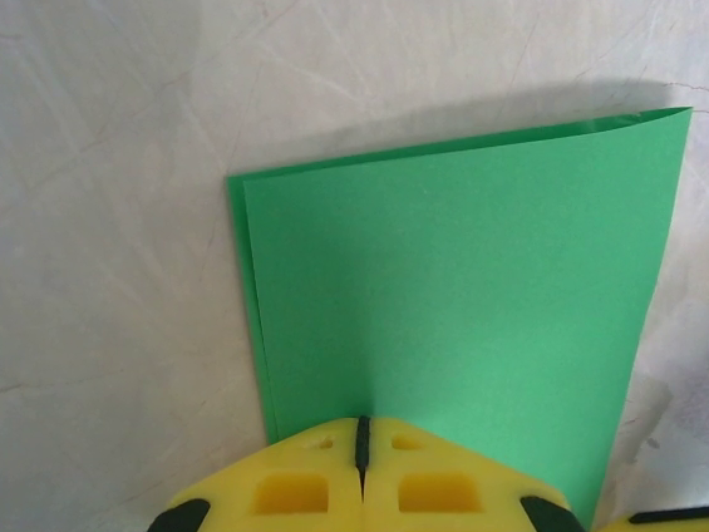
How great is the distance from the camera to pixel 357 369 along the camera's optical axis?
7.8cm

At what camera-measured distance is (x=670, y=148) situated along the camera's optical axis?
0.305ft

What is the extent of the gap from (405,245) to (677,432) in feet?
0.40

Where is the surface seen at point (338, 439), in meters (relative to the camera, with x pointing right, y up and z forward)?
(-0.003, -0.028, 0.080)

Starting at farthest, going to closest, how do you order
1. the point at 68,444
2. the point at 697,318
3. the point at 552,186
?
the point at 697,318, the point at 552,186, the point at 68,444

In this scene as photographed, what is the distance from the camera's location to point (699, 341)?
0.13m

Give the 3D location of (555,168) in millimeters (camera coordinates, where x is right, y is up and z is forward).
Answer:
(33, 16, 80)

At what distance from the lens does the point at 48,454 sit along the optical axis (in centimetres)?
6.0

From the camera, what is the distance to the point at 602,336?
0.344 feet

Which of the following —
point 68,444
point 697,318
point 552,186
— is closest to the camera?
point 68,444

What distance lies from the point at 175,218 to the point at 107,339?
0.02 metres

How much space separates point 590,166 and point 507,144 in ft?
0.07

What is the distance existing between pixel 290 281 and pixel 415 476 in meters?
0.03

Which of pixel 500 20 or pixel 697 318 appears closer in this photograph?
pixel 500 20

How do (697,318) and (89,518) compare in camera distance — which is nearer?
(89,518)

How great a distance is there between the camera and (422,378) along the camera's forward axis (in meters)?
0.09

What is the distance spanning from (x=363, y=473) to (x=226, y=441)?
0.066ft

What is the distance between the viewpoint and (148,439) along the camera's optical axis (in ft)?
0.21

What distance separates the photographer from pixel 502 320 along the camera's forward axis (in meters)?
0.09

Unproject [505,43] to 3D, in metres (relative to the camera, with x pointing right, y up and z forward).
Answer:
(0.021, 0.031, 0.068)

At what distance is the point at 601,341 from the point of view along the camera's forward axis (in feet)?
0.34

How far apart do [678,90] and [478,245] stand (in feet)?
0.16

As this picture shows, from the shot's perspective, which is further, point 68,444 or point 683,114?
point 683,114
